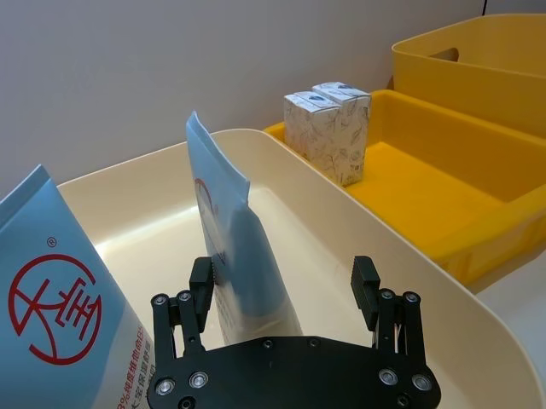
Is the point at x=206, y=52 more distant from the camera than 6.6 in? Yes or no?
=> Yes
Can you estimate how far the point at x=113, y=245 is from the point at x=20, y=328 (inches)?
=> 11
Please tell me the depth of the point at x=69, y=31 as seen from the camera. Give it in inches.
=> 11
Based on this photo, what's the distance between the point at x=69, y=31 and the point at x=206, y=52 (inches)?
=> 5
